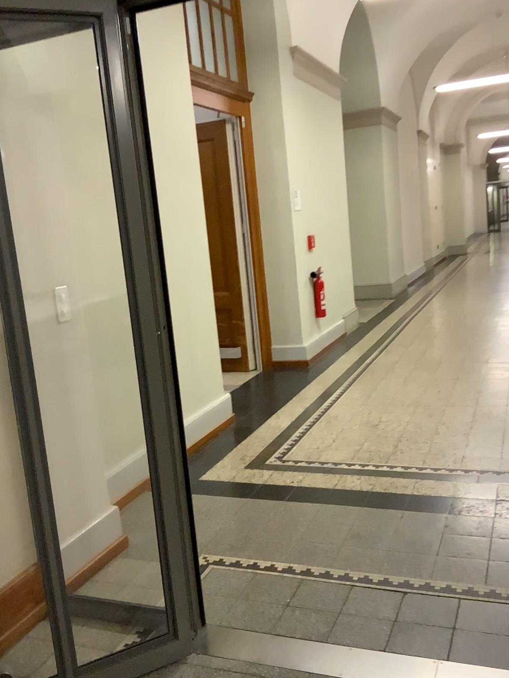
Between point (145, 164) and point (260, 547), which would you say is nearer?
point (145, 164)

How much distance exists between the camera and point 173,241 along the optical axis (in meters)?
4.30

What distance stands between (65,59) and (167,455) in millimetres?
1248

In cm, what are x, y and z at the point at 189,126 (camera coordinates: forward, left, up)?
(451, 43, 141)

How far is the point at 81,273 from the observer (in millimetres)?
2019

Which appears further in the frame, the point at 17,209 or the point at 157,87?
the point at 157,87

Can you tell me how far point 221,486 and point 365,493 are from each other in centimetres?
80

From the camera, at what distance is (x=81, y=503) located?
2420mm

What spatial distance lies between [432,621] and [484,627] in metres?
0.17

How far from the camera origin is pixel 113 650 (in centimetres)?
241

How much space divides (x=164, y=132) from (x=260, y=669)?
10.4 ft

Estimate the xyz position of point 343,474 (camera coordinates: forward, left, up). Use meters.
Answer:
(3.79, -0.49, -0.75)

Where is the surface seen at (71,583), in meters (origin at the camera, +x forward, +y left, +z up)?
(2.13, 0.57, -0.76)

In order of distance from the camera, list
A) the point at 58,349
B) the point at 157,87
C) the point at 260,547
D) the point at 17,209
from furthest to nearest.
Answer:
1. the point at 157,87
2. the point at 260,547
3. the point at 58,349
4. the point at 17,209

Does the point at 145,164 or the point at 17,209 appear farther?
the point at 145,164

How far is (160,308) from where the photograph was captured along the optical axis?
2.19m

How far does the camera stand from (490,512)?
313cm

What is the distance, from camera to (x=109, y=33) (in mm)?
1964

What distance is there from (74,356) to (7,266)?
33 cm

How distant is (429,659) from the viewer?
217 cm

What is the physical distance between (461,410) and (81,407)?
323 cm

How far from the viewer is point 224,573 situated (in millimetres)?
2823

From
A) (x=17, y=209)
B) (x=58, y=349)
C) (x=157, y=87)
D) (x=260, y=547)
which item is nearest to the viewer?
(x=17, y=209)
